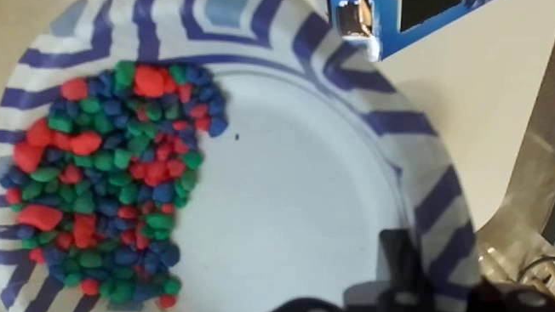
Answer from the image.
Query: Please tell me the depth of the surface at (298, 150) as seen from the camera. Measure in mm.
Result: Approximately 196 mm.
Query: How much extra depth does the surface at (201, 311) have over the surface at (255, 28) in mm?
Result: Approximately 64 mm.
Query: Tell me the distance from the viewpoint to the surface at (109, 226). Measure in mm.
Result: Approximately 207 mm.
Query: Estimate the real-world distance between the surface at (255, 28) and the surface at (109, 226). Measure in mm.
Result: Approximately 90 mm.
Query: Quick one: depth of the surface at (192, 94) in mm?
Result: Approximately 195 mm.
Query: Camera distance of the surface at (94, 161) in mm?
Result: Approximately 196 mm.
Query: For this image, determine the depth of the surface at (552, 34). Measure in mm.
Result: Approximately 542 mm.
